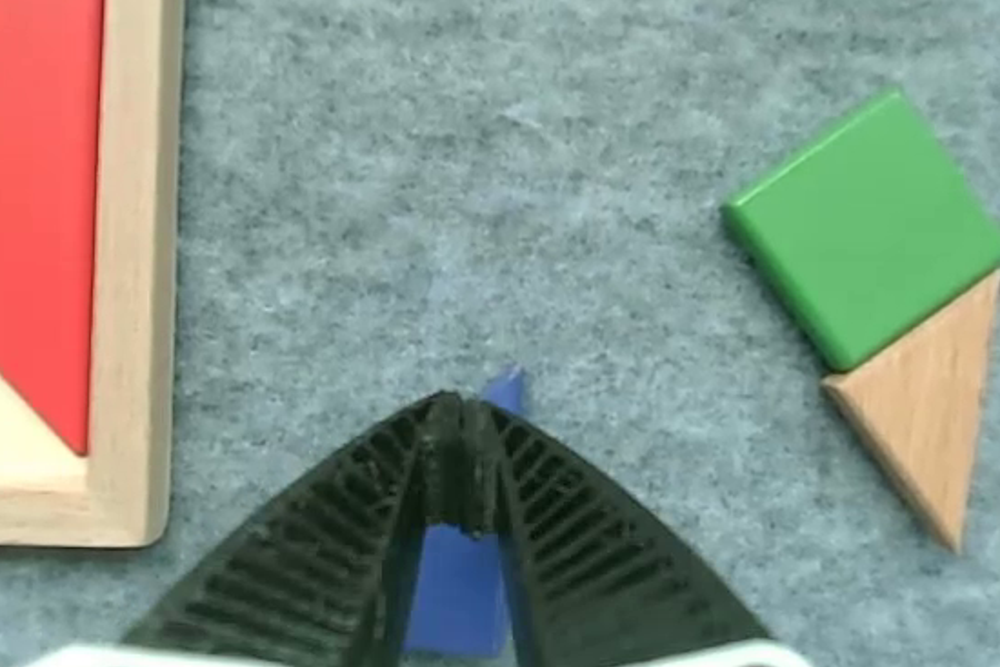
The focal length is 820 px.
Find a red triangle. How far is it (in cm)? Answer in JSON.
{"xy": [8, 84], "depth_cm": 13.5}
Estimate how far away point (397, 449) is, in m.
0.11
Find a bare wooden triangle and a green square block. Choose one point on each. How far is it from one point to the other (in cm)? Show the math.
Bare wooden triangle: at (911, 398), depth ~ 13.6 cm
Green square block: at (868, 229), depth ~ 13.6 cm
Gap across the image ~ 2.9 cm
Depth gap = 13.6 - 13.6 = 0.0 cm
Straight-line distance = sqrt(gap across the image**2 + depth gap**2) = sqrt(2.9**2 + 0.0**2) = 2.9 cm
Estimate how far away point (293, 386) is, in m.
0.14
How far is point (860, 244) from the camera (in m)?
0.14
